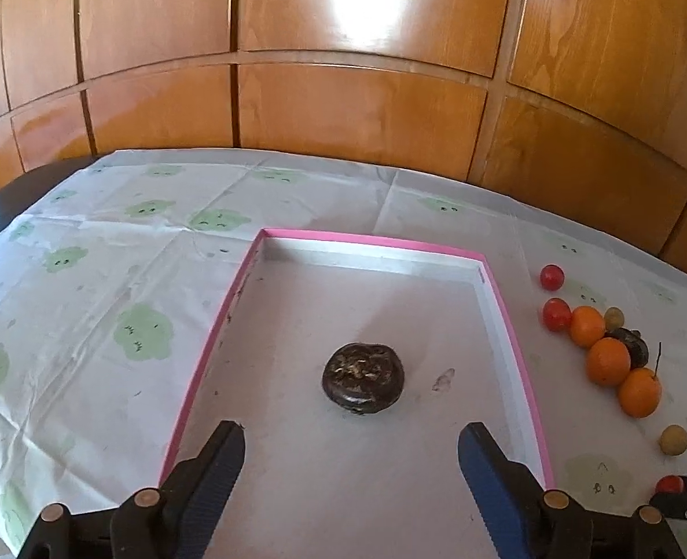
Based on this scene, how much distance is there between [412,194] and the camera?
42.6cm

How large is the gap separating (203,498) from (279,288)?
0.206m

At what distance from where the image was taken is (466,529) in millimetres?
140

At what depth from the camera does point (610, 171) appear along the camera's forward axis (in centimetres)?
41.0

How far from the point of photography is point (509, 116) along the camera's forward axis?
0.423 metres

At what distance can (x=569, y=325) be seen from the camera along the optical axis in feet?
0.849

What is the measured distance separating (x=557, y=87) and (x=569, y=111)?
0.040 meters

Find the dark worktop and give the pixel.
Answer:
[15, 188]

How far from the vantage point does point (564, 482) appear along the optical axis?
162mm

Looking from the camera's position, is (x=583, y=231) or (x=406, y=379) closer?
(x=406, y=379)

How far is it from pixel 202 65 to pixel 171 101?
0.295ft

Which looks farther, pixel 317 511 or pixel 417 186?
pixel 417 186

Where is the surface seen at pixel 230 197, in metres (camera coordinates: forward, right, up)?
(0.389, -0.129, 0.096)

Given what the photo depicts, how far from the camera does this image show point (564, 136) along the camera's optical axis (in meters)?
0.411

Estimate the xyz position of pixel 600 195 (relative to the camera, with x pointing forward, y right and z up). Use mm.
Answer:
(438, 395, 147)

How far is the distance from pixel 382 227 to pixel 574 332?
0.688ft

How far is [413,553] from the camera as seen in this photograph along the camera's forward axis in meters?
0.131

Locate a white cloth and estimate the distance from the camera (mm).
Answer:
(80,332), 226 mm
